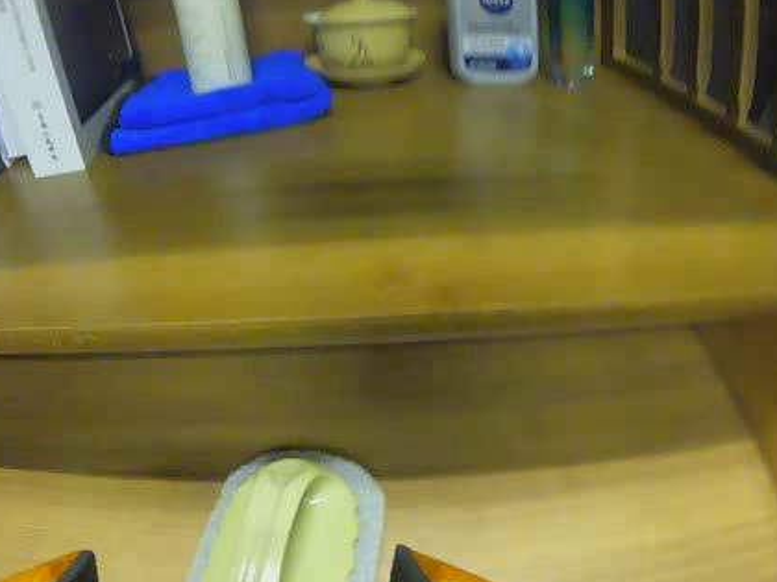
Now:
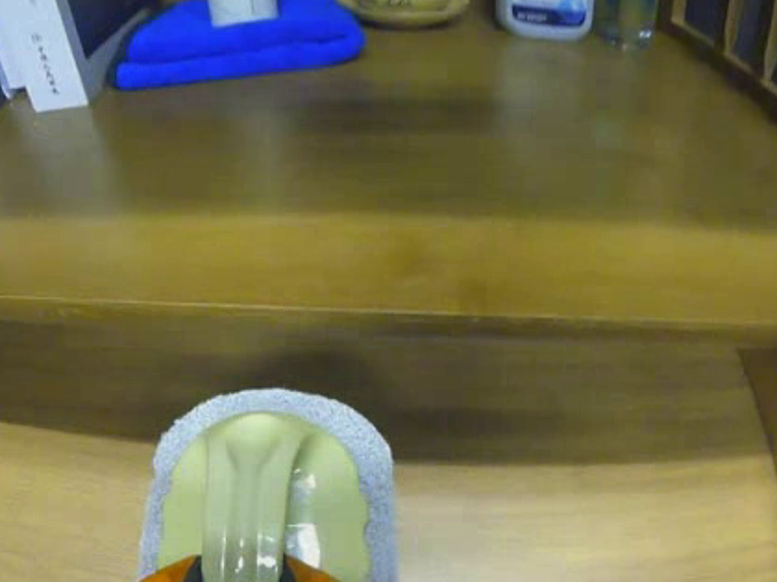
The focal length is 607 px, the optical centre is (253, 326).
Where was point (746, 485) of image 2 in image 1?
[732, 468]
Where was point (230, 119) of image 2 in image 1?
[215, 175]
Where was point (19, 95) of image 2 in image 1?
[19, 163]
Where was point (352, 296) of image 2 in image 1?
[337, 307]
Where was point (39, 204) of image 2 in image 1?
[44, 254]
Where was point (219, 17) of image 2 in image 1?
[199, 85]
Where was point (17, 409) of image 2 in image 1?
[27, 454]
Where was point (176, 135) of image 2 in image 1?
[168, 190]
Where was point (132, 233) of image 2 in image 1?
[136, 271]
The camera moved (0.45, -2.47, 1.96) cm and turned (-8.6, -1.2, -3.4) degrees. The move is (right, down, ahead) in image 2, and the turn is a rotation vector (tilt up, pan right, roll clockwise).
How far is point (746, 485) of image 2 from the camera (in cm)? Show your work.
Match in image 1: (732, 468)
Lens distortion: too large to triangulate
Depth ≈ 21.3 cm
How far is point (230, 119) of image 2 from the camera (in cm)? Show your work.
Match in image 1: (215, 175)
Lens distortion: too large to triangulate
Depth ≈ 26.7 cm
